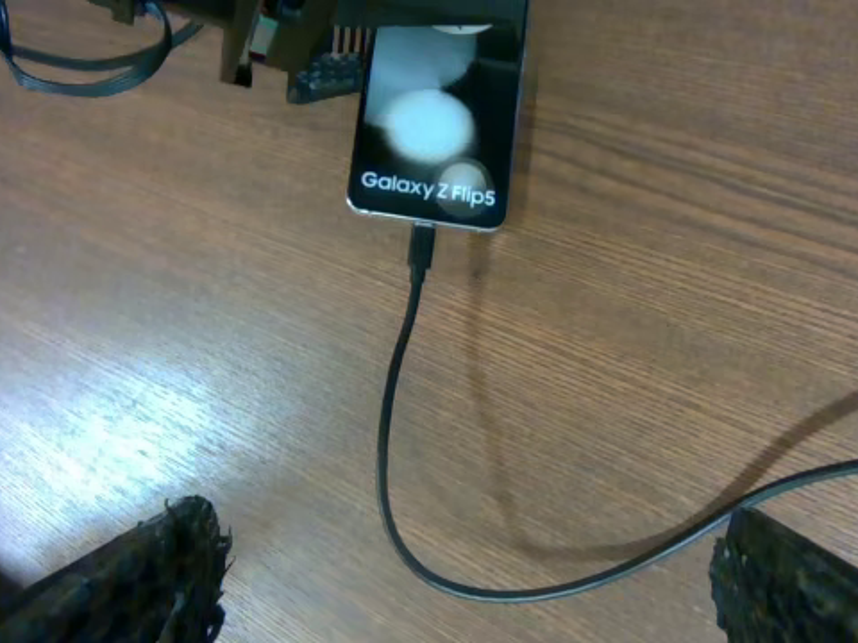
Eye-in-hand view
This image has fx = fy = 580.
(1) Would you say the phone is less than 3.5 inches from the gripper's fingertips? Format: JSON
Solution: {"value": false}
